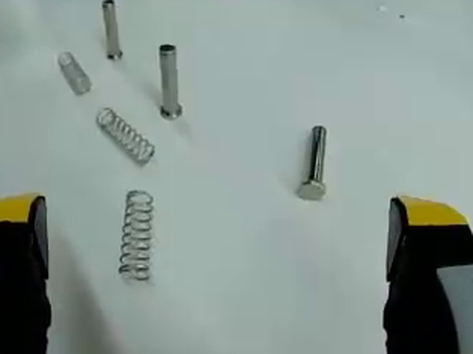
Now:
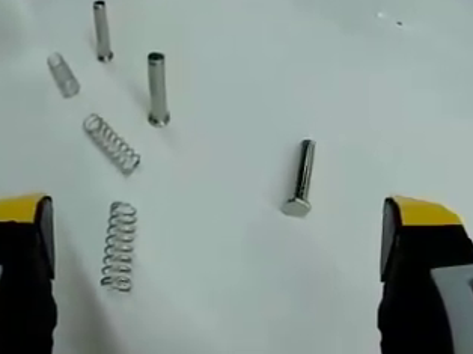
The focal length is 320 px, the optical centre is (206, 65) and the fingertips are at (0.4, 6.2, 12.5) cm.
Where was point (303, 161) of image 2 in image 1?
[316, 147]
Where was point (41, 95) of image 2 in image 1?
[52, 94]
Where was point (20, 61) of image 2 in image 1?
[30, 61]
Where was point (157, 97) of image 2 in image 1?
[169, 89]
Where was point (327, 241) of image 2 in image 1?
[340, 228]
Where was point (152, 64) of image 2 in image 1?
[164, 55]
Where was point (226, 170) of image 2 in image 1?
[240, 158]
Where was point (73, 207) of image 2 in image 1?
[82, 200]
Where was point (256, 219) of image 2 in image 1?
[271, 204]
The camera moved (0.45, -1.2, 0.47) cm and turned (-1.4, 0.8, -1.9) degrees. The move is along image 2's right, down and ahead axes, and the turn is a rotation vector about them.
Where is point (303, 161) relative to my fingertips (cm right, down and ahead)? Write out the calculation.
Match in image 1: (316, 147)
Lens distortion: too large to triangulate
Estimated depth ≈ 20.4 cm
Right of the camera ≈ 6.6 cm
Down from the camera ≈ 6.6 cm
Offset = (right, down, depth) - fingertips = (6.6, 6.6, 20.4) - (0.4, 6.2, 12.5) = (6.2, 0.4, 7.9) cm
Between the fingers? no
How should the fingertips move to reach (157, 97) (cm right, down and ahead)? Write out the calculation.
Match in image 1: (169, 89)
Lens distortion: small
With the camera's turn undone = (169, 89) rotated by (1.4, -0.8, 1.9) degrees = (164, 80)
Disparity in y = 80 - 97 = -17 px
Pixels from centre = 80 - 65 = 15 px
Depth = (focal length × move down - pixels from centre × move ahead) / disparity = (320 × (-1.2) - 15 × 0.47) / (-17) = (-384 - 7.05) / (-17) = -391.05 / (-17) = 23.0 cm
Right of the camera = (x - centre x) × depth / focal length = (157 - 206) × 23.0 / 320 = -3.5 cm
Down from the camera = (y - centre y) × depth / focal length = (97 - 65) × 23.0 / 320 = 2.3 cm
Offset = (right, down, depth) - fingertips = (-3.5, 2.3, 23.0) - (0.4, 6.2, 12.5) = (-3.9, -3.9, 10.5) cm
Between the fingers? no
